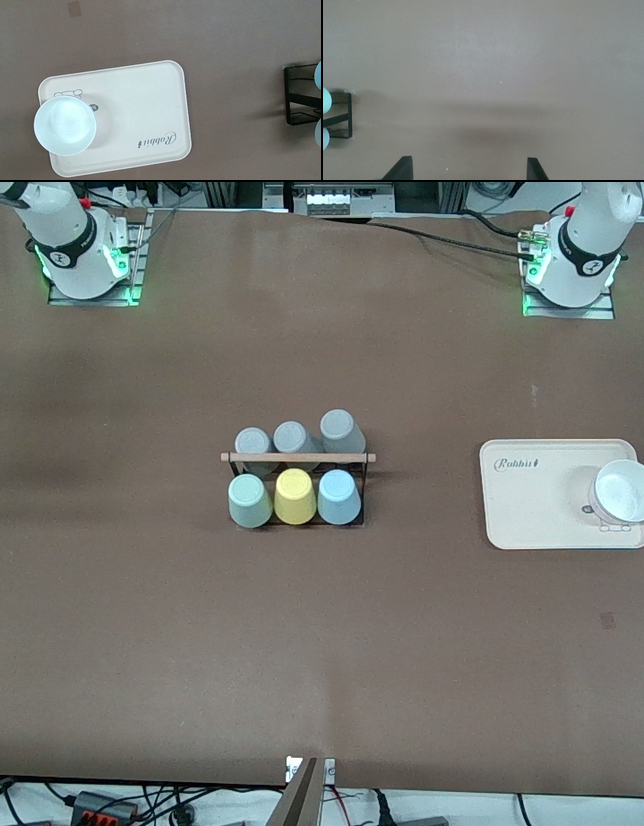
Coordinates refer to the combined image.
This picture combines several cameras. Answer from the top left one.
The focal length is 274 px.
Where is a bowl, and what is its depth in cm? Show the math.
Location: (64, 126)
Edge pixels: (34, 126), (96, 126)
Apparent size = 96 − 34 = 62 px
Physical size ≈ 11.9 cm
Depth = focal length × physical size ÷ apparent size = 274 × 11.9 ÷ 62 = 52.6 cm
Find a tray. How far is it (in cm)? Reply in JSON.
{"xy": [136, 104], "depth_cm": 58.6}
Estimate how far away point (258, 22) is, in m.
0.579
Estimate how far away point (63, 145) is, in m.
0.559
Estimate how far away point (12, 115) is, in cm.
57.6
